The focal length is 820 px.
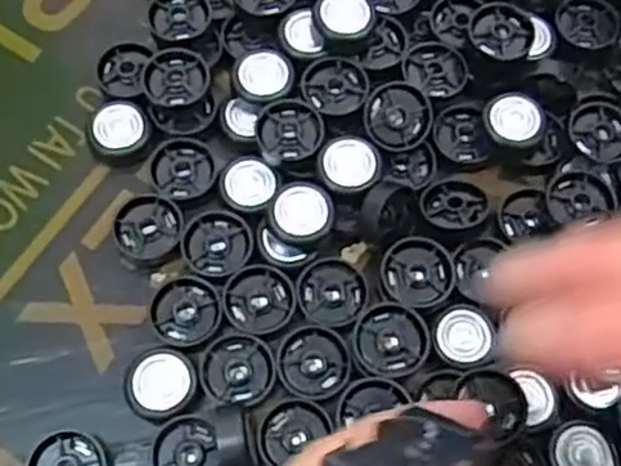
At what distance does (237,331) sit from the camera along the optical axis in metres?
0.276

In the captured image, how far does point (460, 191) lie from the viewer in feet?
0.968

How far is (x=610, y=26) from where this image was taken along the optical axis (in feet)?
1.044

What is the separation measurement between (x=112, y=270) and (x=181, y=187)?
0.126 feet

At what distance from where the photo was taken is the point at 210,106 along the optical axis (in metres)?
0.308

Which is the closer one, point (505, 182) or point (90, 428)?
point (90, 428)

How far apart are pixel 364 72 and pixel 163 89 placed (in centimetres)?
7.4

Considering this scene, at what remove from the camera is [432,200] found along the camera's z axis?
0.295 meters

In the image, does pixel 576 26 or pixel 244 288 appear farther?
pixel 576 26

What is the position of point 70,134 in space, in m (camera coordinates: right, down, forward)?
(-0.090, -0.037, 0.309)

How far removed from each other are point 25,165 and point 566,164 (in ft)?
0.658

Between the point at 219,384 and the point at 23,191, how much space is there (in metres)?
0.103

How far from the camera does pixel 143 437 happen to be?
266mm

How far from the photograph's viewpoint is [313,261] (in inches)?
11.23

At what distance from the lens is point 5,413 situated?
0.270m

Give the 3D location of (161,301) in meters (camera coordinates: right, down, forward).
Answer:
(-0.050, 0.023, 0.279)

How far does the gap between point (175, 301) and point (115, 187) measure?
0.054m

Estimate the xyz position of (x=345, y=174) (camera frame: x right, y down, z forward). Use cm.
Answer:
(1.2, -2.0, 28.7)

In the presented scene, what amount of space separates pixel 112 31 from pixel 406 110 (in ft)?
0.405

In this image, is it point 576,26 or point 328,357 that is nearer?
point 328,357

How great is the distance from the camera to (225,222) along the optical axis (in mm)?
291
